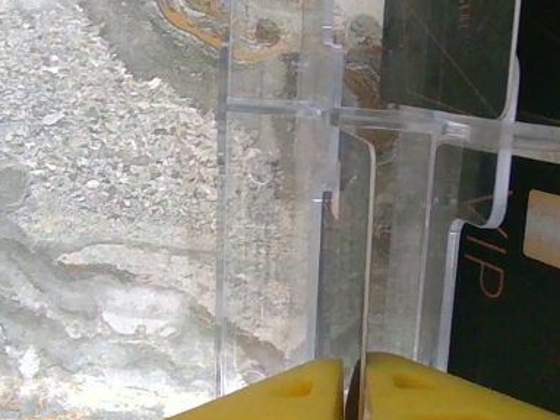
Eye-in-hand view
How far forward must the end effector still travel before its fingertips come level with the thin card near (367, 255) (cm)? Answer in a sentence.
The forward offset of the thin card near (367, 255) from the gripper's fingertips along the tool axis is 6.0 cm.

